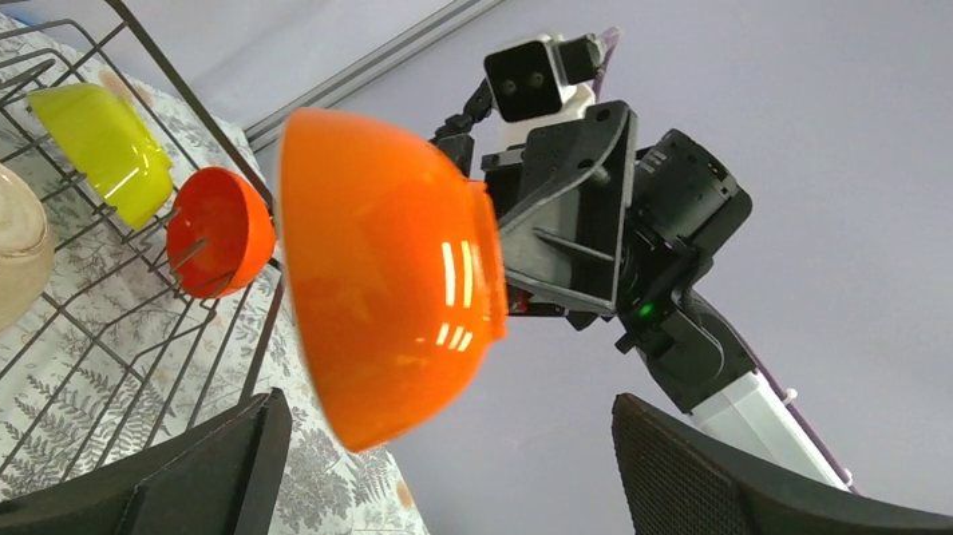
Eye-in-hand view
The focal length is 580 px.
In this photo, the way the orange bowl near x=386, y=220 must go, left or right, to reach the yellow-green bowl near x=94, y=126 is left.
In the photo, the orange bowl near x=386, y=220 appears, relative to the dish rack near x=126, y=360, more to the right.
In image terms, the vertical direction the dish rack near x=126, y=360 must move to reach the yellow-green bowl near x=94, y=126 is up.
